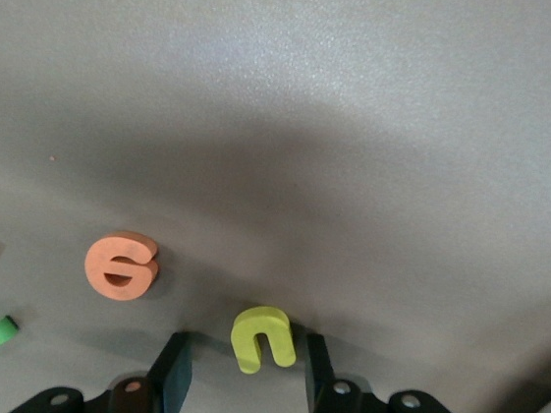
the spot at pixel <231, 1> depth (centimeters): 12.5
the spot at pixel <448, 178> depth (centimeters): 13.9
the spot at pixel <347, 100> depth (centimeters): 13.2
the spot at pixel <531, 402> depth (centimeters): 15.9
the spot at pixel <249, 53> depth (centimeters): 12.9
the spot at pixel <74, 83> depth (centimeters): 13.1
